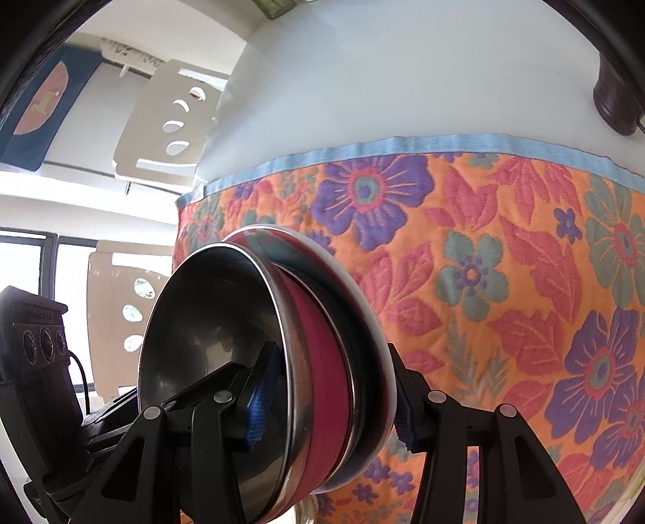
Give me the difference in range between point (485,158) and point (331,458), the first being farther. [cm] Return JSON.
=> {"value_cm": 8.5}
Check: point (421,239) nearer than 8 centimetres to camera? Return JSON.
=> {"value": false}
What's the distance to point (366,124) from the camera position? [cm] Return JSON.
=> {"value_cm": 22.9}
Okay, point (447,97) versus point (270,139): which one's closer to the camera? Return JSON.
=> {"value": "point (447,97)"}
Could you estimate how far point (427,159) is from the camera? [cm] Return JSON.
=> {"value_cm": 19.6}
